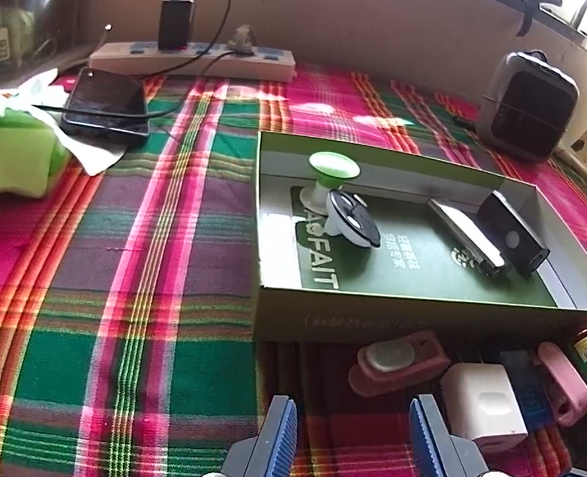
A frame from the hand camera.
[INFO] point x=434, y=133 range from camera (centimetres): 42.6
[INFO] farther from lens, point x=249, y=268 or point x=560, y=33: point x=560, y=33
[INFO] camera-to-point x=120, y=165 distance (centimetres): 27.4
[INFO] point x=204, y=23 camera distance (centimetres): 55.0
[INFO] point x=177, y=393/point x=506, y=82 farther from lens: point x=506, y=82
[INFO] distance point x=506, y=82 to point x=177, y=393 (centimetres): 47.2
